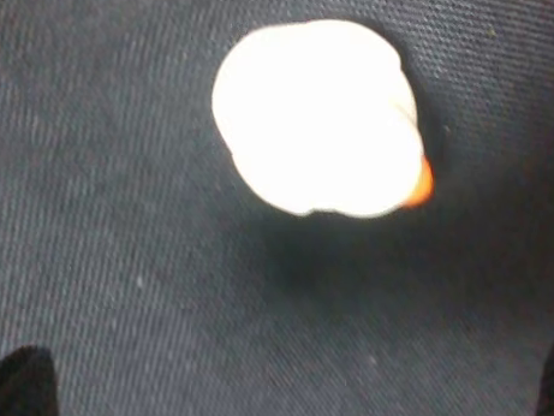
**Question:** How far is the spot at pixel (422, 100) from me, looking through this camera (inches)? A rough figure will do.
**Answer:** 8 in.

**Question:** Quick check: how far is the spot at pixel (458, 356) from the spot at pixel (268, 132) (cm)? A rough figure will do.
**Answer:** 9 cm.

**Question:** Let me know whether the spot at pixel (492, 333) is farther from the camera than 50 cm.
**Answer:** No.

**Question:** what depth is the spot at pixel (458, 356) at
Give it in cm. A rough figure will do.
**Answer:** 21 cm.

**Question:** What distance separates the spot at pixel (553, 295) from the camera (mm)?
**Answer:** 209 mm.

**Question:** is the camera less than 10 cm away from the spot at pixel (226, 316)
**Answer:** No.

